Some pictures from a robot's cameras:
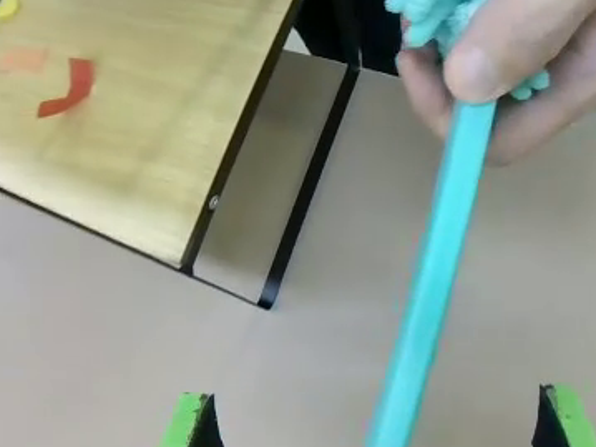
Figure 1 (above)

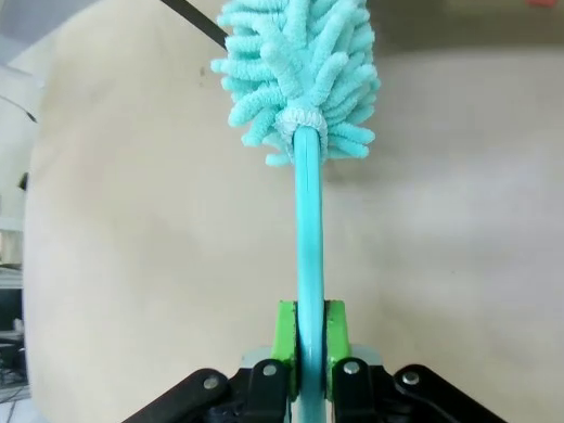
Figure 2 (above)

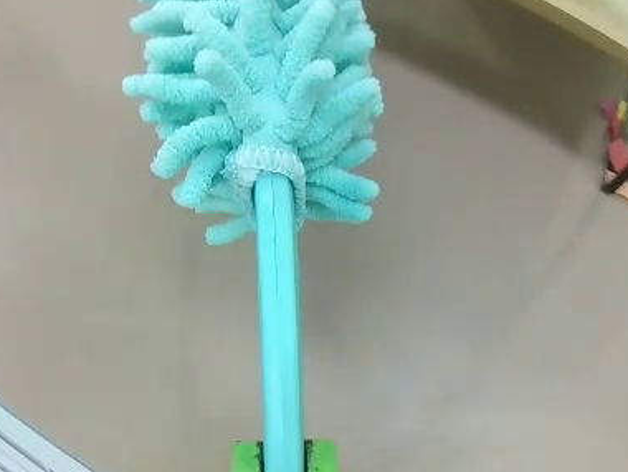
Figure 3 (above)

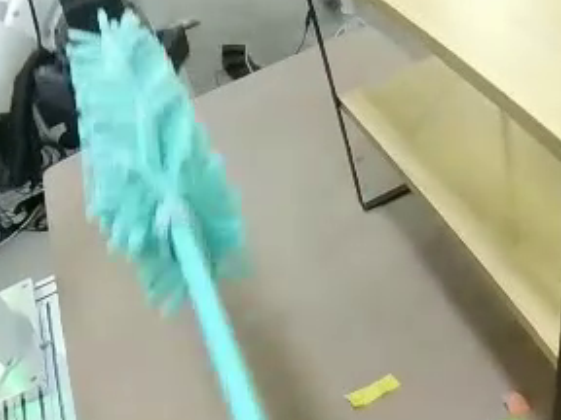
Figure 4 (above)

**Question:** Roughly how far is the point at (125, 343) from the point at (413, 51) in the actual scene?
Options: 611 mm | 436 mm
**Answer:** 611 mm

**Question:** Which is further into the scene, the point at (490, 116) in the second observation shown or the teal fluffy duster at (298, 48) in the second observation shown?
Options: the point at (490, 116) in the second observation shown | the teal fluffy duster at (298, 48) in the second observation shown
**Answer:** the point at (490, 116) in the second observation shown

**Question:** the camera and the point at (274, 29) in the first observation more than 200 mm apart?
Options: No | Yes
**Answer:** Yes

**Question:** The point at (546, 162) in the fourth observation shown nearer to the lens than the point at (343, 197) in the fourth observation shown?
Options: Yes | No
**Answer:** Yes

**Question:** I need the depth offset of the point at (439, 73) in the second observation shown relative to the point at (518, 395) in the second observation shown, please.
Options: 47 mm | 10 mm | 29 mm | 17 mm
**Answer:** 47 mm

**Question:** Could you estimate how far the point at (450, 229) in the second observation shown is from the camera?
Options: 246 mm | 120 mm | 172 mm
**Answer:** 246 mm

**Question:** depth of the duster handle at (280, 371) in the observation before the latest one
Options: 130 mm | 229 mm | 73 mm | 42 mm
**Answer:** 130 mm

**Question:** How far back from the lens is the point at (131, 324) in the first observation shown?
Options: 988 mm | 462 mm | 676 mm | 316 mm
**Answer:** 462 mm

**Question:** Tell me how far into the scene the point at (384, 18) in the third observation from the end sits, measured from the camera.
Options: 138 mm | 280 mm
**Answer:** 280 mm

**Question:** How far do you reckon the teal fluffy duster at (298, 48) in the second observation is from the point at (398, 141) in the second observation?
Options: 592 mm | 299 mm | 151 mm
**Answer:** 151 mm

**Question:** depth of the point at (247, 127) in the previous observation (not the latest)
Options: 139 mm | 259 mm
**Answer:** 139 mm

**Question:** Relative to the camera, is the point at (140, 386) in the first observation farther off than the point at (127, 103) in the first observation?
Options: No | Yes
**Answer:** Yes

